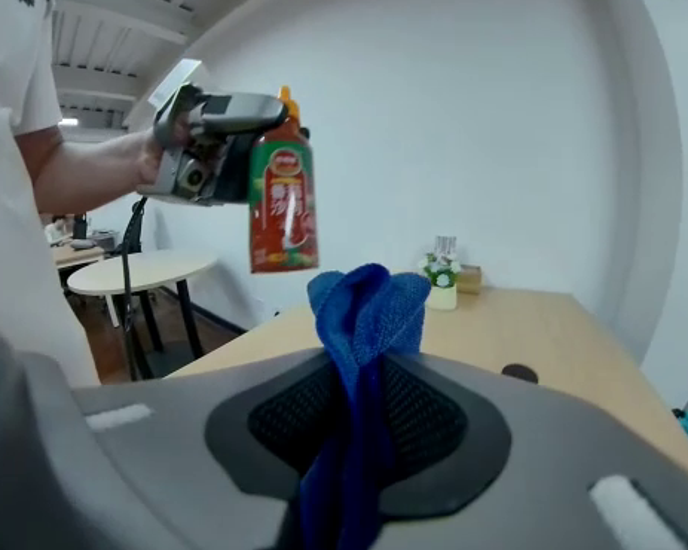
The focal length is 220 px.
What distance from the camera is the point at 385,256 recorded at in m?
1.029

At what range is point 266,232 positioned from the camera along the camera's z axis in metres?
0.154

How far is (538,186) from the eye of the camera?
64.6cm

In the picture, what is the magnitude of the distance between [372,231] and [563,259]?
84.6 cm

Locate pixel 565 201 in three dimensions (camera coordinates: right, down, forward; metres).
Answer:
(0.862, -0.254, 0.610)

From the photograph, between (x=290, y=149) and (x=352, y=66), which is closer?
(x=290, y=149)

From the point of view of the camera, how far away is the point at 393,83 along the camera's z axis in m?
0.763

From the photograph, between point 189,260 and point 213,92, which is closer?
point 213,92

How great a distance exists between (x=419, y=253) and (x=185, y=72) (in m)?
0.954

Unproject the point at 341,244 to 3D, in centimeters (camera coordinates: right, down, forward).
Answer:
(-1.6, -15.2, 111.9)

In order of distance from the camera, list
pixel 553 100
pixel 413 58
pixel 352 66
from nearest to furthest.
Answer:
pixel 553 100 → pixel 413 58 → pixel 352 66

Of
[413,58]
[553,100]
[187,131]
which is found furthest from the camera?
[413,58]

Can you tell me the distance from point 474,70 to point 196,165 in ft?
3.499

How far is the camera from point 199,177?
0.203m

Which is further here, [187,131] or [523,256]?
[523,256]

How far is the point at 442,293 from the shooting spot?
675 mm

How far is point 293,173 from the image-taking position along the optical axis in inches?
6.19

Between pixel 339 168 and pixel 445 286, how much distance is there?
0.736 m

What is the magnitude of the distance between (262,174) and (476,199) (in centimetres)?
88.7

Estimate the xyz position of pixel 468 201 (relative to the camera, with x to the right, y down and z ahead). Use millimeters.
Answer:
(505, -287, 792)

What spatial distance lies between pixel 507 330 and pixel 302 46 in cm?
164.1

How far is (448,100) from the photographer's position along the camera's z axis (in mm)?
692

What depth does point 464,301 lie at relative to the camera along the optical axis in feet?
2.432
